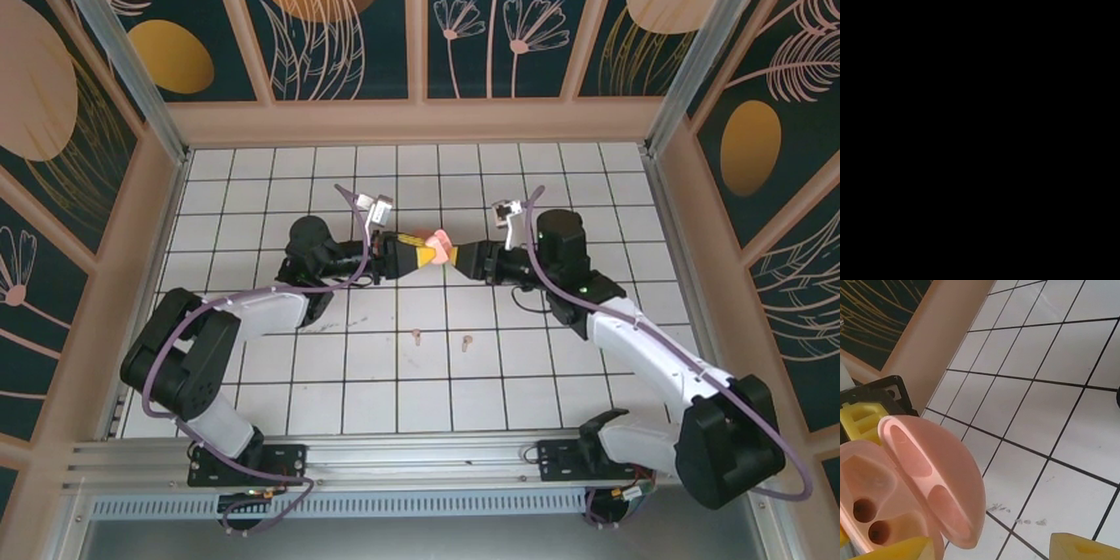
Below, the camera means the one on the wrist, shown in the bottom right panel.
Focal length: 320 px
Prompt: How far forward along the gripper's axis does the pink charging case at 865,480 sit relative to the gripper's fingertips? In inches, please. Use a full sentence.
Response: Moving straight along its axis, the tool tip reaches the level of the pink charging case at 865,480 after 0.6 in.

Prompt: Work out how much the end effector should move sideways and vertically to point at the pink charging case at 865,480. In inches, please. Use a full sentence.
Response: The alignment correction needed for the pink charging case at 865,480 in the gripper's frame is 1.6 in to the left and 0.5 in up.

